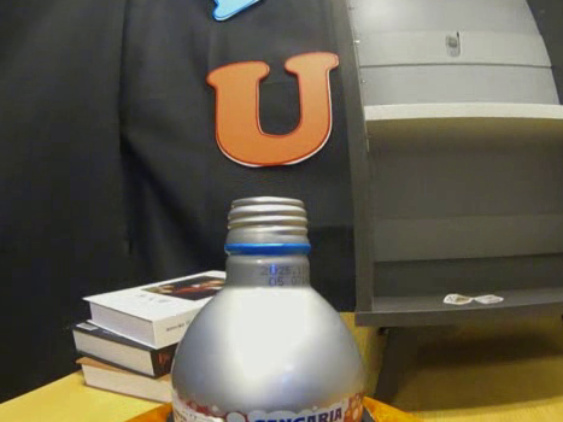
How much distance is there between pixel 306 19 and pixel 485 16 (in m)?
0.421

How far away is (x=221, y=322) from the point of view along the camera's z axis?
0.331 ft

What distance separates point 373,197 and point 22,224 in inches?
26.49

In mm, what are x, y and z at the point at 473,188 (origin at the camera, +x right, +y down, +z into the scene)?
(282, -40, 518)

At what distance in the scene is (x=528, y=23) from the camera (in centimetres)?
50.6

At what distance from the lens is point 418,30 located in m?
0.557

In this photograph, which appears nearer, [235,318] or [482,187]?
[235,318]

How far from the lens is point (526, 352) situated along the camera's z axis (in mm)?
414

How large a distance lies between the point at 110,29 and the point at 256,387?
40.92 inches

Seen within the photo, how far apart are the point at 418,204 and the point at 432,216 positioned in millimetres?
28

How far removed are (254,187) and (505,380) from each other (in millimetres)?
603

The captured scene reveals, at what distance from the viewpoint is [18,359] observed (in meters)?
0.617

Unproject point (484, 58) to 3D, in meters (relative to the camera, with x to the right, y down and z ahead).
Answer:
(0.330, -0.288, 0.525)

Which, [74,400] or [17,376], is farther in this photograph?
[17,376]

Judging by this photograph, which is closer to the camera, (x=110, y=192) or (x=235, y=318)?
(x=235, y=318)

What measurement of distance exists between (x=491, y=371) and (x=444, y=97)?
0.453 metres

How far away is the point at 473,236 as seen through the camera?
1.711ft

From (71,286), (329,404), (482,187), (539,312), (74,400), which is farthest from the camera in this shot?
(71,286)

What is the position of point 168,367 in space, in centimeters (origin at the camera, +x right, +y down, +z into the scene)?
(-12.5, 19.3, 37.9)

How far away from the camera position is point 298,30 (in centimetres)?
80.3

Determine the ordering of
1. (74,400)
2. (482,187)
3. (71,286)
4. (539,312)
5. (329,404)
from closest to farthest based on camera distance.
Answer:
(329,404) < (539,312) < (74,400) < (482,187) < (71,286)

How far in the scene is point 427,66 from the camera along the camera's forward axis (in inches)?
21.47

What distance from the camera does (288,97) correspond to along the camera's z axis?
0.778 metres
